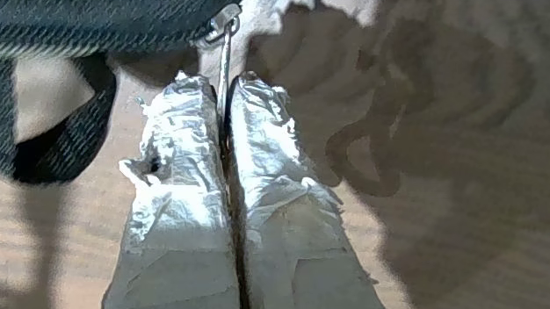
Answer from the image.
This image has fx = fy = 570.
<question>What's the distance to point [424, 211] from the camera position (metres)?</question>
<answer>It's about 0.316 metres away.</answer>
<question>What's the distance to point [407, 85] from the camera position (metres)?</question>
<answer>It's about 0.290 metres away.</answer>
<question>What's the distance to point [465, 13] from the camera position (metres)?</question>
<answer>It's about 0.277 metres away.</answer>
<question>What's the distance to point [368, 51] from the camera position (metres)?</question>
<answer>It's about 0.283 metres away.</answer>
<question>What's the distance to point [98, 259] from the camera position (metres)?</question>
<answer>It's about 0.331 metres away.</answer>
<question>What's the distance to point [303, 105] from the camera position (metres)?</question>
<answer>It's about 0.294 metres away.</answer>
